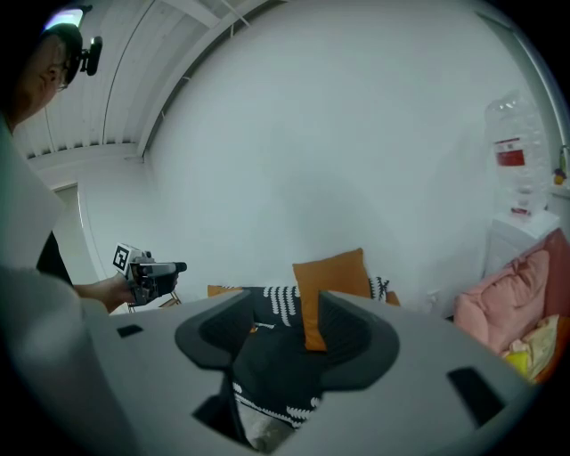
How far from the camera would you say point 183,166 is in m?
1.015

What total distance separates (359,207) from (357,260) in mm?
248

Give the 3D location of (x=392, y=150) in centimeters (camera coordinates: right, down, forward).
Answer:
(46.3, -33.1, 44.1)

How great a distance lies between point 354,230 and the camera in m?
0.608

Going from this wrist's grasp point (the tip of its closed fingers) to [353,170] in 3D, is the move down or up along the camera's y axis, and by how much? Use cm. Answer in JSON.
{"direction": "up", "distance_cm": 30.5}

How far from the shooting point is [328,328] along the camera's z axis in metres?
0.080

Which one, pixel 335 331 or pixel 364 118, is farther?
pixel 364 118

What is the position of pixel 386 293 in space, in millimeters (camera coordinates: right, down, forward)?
(550, 359, 578)

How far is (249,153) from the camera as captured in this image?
2.357 ft

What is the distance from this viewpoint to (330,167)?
0.574 meters

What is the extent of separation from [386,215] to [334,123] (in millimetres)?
486

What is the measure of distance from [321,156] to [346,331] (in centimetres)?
66.0

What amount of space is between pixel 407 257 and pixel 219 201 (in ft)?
3.957

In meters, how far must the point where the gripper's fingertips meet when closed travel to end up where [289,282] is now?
0.804

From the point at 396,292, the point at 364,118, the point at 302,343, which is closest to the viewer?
the point at 364,118

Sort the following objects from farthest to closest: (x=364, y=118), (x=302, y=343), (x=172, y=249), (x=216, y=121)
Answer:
(x=172, y=249) → (x=216, y=121) → (x=302, y=343) → (x=364, y=118)

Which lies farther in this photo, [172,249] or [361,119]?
[172,249]

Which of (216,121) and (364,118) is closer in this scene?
(364,118)

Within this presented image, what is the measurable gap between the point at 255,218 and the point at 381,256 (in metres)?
0.738

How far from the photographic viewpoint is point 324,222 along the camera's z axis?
0.657 m

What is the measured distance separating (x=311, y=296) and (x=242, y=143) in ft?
3.127

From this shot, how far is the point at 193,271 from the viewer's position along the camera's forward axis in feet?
4.660

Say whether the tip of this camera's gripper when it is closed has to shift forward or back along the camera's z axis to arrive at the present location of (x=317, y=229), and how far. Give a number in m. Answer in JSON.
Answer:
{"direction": "forward", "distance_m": 0.575}

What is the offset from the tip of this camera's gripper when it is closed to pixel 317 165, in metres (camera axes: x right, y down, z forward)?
(0.162, -0.345, 0.488)

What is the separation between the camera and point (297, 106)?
54.1 centimetres

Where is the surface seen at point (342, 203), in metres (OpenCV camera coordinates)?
(0.271, -0.110, 0.598)

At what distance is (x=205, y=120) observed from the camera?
0.789 metres
